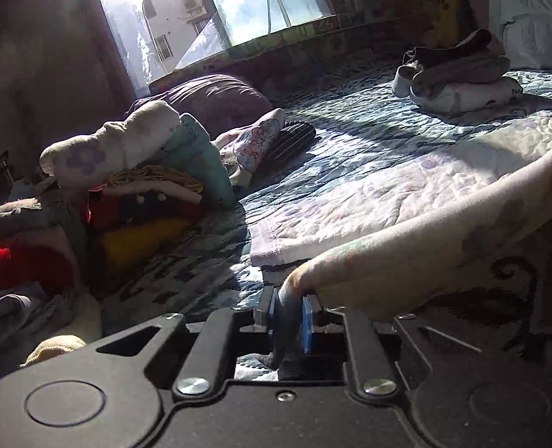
The camera's distance to the spot at 279,97 is greater than its distance to the spot at 346,177 by 126 cm.
Of the spot at 319,70 and the spot at 497,194, the one nearer the lens is the spot at 497,194.
The spot at 67,55 lies at a distance from the spot at 279,97 of about 142 cm.
The camera depth at the spot at 470,27 is 123 cm.
